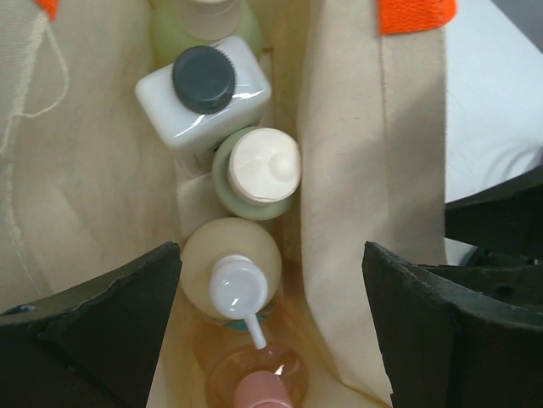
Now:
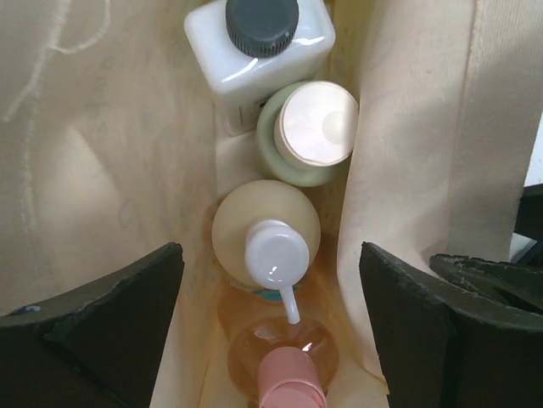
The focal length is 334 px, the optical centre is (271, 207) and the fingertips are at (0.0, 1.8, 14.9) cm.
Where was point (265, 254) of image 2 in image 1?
[227, 288]
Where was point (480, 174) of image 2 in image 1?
[411, 195]
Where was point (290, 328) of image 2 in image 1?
[261, 354]
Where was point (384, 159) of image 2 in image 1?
[333, 192]
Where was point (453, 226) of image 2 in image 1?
[398, 241]
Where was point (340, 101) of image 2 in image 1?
[282, 144]
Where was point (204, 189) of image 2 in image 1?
[170, 230]
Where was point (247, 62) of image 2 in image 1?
[195, 118]
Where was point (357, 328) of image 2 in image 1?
[330, 345]
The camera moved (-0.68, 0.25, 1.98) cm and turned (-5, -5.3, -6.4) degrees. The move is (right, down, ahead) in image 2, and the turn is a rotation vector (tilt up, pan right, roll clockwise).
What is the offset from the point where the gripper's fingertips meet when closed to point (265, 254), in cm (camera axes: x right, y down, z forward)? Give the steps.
In image 1: (227, 288)
Lens distortion: small
Without the rotation = (227, 288) rotated by (5, 5.3, 6.4) degrees = (252, 254)
Disparity in x = 252 − 265 = -13 px
Pixels from centre = 252 − 271 = -19 px
Depth = (focal length × move right − pixels from centre × move ahead) / disparity = (334 × (-0.68) − (-19) × 1.98) / (-13) = (-227.12 − (-37.62)) / (-13) = -189.5 / (-13) = 14.6 cm
Right of the camera = (x − centre x) × depth / focal length = (265 − 271) × 14.6 / 334 = -0.3 cm
Down from the camera = (y − centre y) × depth / focal length = (254 − 207) × 14.6 / 334 = 2.1 cm
From the fingertips = (right, down, depth) − fingertips = (-0.3, 2.1, 14.6) − (0.0, 1.8, 14.9) = (-0.3, 0.3, -0.3) cm
Would closing now pinch that exact spot? yes
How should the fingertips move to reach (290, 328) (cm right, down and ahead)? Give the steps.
In image 1: (261, 354)
Lens distortion: small
Without the rotation = (261, 354) rotated by (5, 5.3, 6.4) degrees = (277, 320)
Disparity in x = 277 − 290 = -13 px
Pixels from centre = 277 − 271 = 6 px
Depth = (focal length × move right − pixels from centre × move ahead) / disparity = (334 × (-0.68) − 6 × 1.98) / (-13) = (-227.12 − 11.88) / (-13) = -239 / (-13) = 18.4 cm
Right of the camera = (x − centre x) × depth / focal length = (290 − 271) × 18.4 / 334 = 1.0 cm
Down from the camera = (y − centre y) × depth / focal length = (328 − 207) × 18.4 / 334 = 6.7 cm
From the fingertips = (right, down, depth) − fingertips = (1.0, 6.7, 18.4) − (0.0, 1.8, 14.9) = (1.0, 4.9, 3.5) cm
Would closing now pinch that exact spot? no
